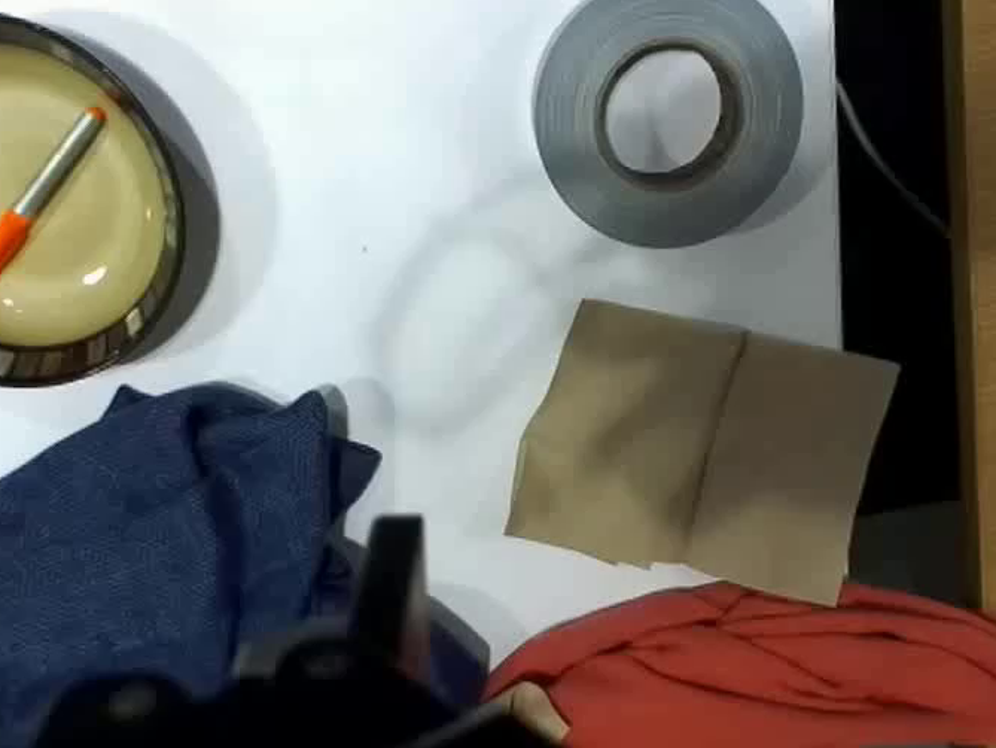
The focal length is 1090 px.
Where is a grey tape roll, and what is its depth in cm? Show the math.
Position in the image: (670, 111)
Opposite edges: (533, 110), (803, 110)
Span in pixels = 803 - 533 = 270 px
True span ~ 15.9 cm
Distance = focal length * true span / span in pixels = 1090 * 15.9 / 270 = 64.2 cm
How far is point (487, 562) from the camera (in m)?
0.75
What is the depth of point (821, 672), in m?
0.75
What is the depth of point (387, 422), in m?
0.71
